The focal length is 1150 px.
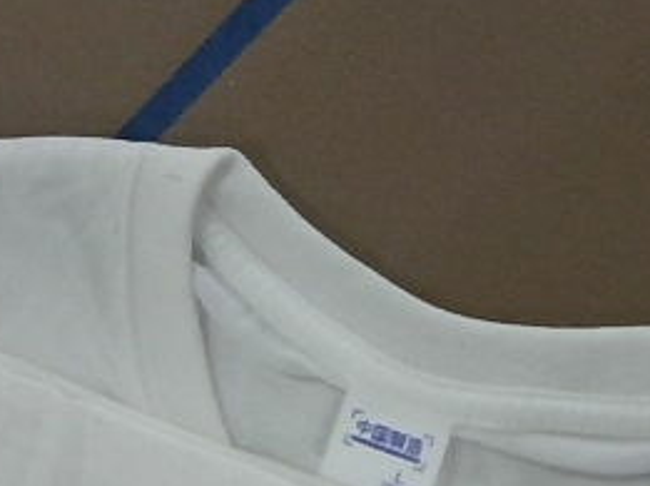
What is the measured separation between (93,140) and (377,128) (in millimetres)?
82

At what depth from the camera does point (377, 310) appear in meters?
0.30

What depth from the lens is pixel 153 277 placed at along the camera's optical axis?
1.065 ft

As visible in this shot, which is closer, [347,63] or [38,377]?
[347,63]

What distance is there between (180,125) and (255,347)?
6.4 cm

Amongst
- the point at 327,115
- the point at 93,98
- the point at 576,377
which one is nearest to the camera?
the point at 576,377

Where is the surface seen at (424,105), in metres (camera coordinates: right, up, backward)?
(0.026, 0.036, -0.301)

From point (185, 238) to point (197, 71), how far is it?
0.151ft

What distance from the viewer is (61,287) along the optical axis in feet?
1.10

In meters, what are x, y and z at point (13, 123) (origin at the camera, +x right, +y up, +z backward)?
(-0.090, 0.035, -0.343)

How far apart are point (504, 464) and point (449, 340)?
0.114 ft

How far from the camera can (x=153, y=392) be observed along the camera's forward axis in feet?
1.08

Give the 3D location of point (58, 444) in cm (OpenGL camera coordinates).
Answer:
(-7.2, -5.5, -33.2)

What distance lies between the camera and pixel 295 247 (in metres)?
0.31

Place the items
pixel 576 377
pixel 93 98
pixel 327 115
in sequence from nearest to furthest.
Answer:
pixel 576 377 → pixel 327 115 → pixel 93 98

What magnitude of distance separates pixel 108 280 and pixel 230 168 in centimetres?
4.7

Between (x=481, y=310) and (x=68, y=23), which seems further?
(x=68, y=23)

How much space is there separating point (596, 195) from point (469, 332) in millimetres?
48

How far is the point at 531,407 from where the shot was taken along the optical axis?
292 millimetres

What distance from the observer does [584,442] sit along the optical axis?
0.952ft

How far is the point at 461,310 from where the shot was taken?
0.30 metres

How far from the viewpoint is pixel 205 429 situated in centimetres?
32.4
